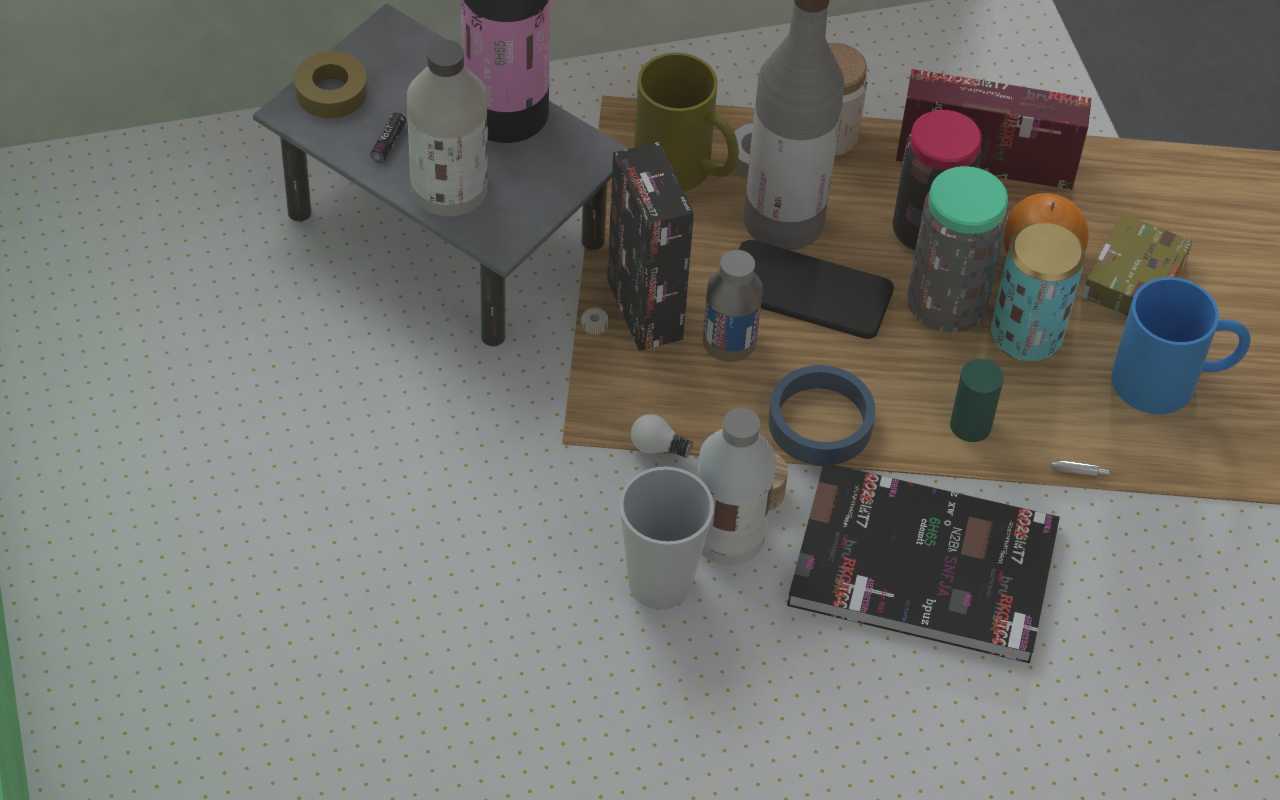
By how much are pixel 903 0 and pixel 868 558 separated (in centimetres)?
84.9

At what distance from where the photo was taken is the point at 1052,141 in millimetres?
2486

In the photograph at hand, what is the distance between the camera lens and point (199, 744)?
2.144 metres

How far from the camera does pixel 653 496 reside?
2.205m

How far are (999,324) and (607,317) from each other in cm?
35.0

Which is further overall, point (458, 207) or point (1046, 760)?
point (458, 207)

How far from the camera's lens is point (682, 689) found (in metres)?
2.192

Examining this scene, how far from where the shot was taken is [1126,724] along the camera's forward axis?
2188 millimetres

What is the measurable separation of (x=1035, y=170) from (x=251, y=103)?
2.663 ft

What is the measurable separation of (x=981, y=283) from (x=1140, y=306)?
5.52 inches

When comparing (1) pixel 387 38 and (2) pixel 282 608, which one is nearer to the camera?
(2) pixel 282 608

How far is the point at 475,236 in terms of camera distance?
7.556 feet

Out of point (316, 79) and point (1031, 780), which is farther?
point (316, 79)

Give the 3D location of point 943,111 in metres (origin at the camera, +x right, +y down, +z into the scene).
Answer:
(0.272, -0.259, 2.408)

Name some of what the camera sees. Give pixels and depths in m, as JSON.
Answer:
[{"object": "jar", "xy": [957, 249], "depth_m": 2.325}, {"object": "plug", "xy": [1078, 468], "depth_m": 2.326}]

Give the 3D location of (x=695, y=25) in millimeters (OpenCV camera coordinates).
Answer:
(59, -396, 2833)

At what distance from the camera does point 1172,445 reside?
2.358 metres

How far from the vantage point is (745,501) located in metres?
2.192
